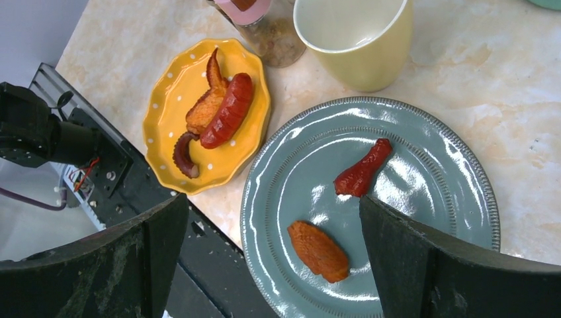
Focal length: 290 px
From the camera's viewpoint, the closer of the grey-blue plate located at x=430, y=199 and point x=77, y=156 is the grey-blue plate located at x=430, y=199.
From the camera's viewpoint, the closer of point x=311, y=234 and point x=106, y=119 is point x=311, y=234.
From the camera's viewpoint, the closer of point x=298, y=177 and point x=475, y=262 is point x=475, y=262.
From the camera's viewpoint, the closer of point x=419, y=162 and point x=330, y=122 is point x=419, y=162.
